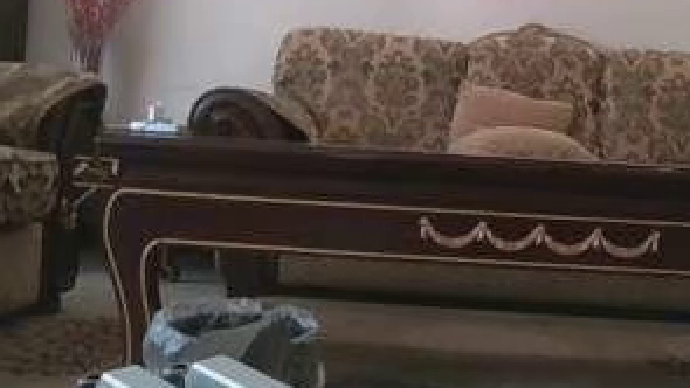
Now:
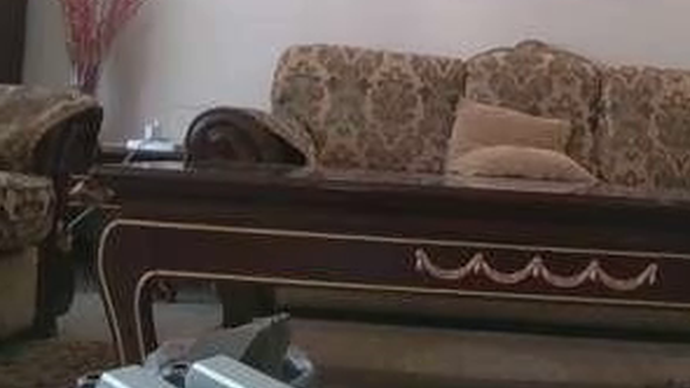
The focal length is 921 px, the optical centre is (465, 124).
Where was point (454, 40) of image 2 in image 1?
[457, 24]
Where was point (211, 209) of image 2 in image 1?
[216, 177]
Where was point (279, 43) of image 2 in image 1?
[281, 26]
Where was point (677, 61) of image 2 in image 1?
[679, 45]
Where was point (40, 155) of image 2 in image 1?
[44, 132]
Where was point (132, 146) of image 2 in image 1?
[135, 126]
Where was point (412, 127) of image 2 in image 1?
[414, 110]
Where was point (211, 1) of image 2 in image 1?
out of view
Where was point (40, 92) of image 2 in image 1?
[44, 69]
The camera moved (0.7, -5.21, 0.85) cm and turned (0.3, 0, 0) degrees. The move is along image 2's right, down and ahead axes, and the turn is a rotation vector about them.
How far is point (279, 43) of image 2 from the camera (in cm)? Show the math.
In image 1: (281, 26)
Lens distortion: small
With the camera's turn undone = (281, 26) rotated by (-0.3, 0, 0) degrees = (281, 31)
Disparity in y = 31 - 43 = -12 px
Pixels from centre = 31 - 124 = -93 px
Depth = (focal length * move down - pixels from centre * move ahead) / disparity = (921 * (-5.21) - (-93) * 0.85) / (-12) = (-4798.41 - (-79.05)) / (-12) = -4719.36 / (-12) = 393.3 cm
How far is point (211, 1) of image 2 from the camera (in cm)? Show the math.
In image 1: out of view, so can't triangulate
Estimated depth: about 395.7 cm
